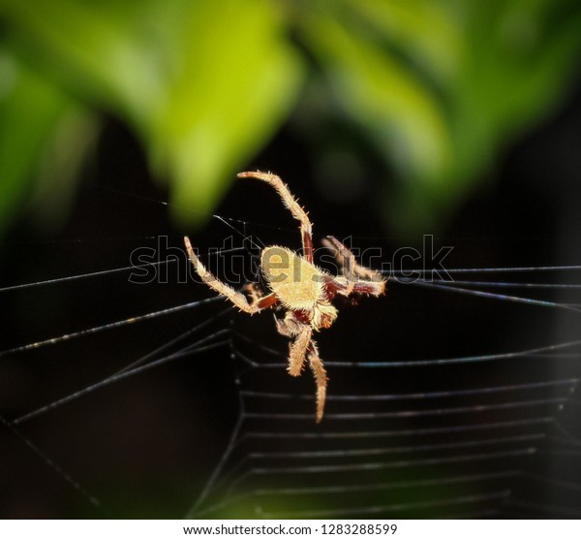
Could you estimate how far the spider at <298, 288> is from the camera? Measure in m. Tell me briefly. -> I'd say 0.182 metres.
From this vantage point, how far off is pixel <68, 272>? Measure in m. Tell me briefly. -> It's about 0.199 metres away.
So how far is pixel <49, 305> from the spider at <298, 288>? Measure in m. Tell me briefly. -> Close to 0.060 metres.
